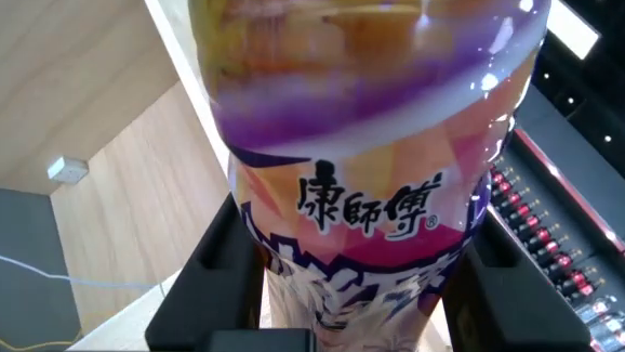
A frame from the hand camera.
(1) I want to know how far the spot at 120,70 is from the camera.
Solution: 100.3 centimetres
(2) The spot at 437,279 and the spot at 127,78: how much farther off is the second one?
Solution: 94.6 centimetres
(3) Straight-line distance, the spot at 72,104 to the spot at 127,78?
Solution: 16.4 centimetres
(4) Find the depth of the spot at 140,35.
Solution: 95.1 centimetres
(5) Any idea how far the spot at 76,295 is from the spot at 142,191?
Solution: 36.8 centimetres
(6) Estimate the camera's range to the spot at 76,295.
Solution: 110.0 centimetres
